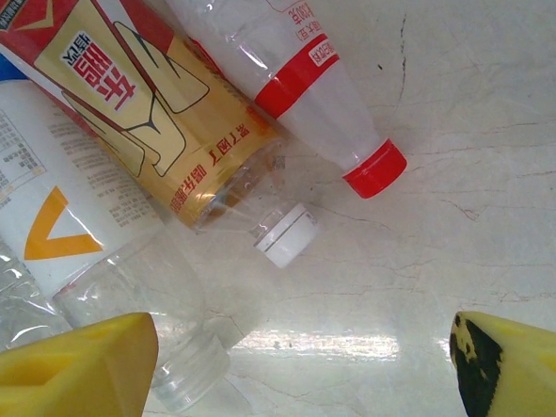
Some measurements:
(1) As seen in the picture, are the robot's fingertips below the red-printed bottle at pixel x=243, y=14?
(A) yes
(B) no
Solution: A
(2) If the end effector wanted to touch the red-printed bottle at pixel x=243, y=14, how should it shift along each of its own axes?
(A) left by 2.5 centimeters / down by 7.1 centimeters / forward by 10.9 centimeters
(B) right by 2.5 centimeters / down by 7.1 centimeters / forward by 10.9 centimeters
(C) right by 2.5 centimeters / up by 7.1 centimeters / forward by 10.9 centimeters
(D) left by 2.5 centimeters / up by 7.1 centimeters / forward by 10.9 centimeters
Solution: D
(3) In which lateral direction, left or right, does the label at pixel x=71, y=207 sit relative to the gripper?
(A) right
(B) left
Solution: B
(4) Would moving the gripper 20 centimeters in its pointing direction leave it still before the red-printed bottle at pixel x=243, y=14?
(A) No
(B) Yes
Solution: A
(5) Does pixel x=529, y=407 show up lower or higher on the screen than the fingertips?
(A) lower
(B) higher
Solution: A
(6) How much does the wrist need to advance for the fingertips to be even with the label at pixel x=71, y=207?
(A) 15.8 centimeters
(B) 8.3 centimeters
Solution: B
